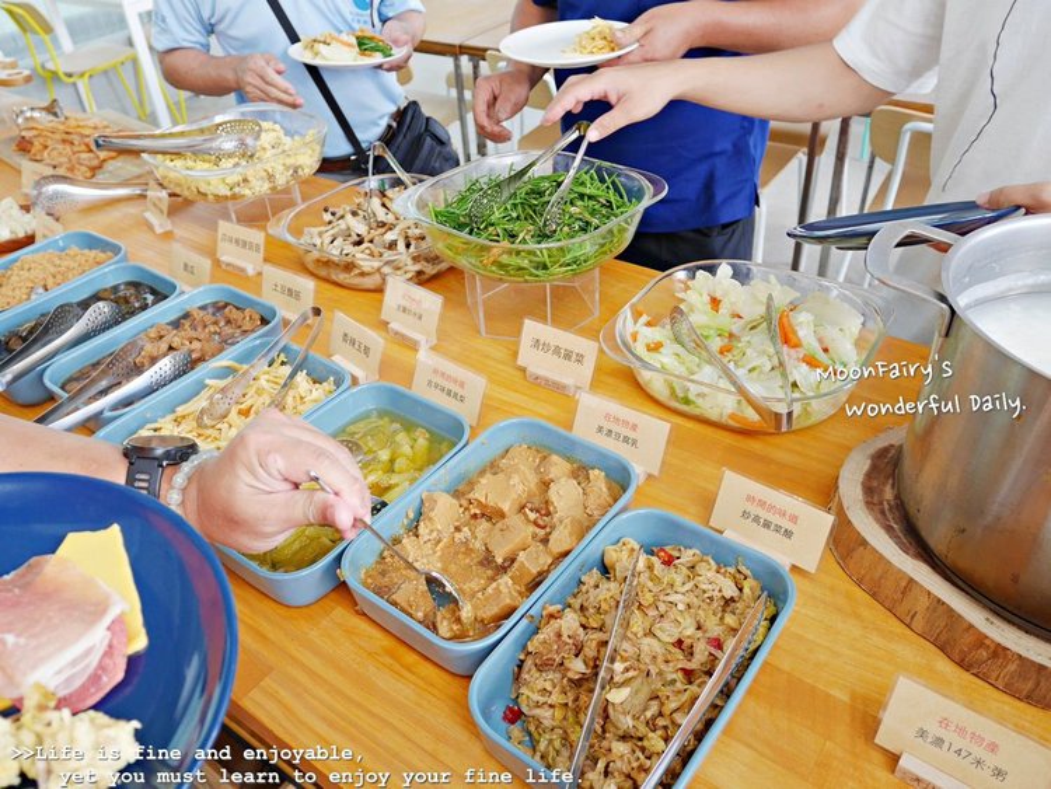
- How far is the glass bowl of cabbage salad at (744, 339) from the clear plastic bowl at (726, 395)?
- 82 mm
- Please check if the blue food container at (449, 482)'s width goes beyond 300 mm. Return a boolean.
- False
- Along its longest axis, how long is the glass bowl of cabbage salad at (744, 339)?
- 293 mm
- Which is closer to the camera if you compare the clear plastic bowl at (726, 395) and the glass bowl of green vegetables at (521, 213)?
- The clear plastic bowl
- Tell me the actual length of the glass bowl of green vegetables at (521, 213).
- 306 mm
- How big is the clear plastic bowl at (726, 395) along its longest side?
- 287 mm
